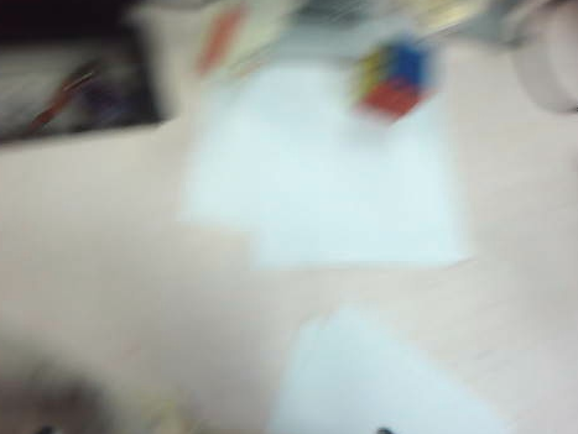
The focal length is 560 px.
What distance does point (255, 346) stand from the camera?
19.12 inches

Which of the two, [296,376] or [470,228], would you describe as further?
[470,228]

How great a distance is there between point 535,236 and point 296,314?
32.0cm

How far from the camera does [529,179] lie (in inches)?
27.03

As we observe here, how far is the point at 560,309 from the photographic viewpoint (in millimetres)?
635

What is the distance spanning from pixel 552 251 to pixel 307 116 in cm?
32.6

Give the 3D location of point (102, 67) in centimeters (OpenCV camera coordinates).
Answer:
(-17.7, -14.2, 52.6)

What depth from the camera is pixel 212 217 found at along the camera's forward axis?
51.4 centimetres

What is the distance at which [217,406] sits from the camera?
455mm

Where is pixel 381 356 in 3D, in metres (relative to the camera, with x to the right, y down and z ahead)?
(0.086, 0.131, 0.529)

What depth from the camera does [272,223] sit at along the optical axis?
21.07 inches

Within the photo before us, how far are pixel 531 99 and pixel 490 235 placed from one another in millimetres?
220

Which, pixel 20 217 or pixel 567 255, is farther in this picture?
pixel 567 255

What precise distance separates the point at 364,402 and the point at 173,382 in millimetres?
174

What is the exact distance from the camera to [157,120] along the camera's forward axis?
52.8cm

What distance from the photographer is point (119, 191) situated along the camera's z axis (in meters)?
0.489

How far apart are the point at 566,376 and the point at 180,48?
52.7cm

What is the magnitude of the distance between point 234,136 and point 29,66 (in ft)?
0.643

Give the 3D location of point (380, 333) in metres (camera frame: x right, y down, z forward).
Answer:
(0.087, 0.110, 0.538)

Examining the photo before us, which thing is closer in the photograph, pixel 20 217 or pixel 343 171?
pixel 20 217

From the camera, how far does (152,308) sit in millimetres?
457
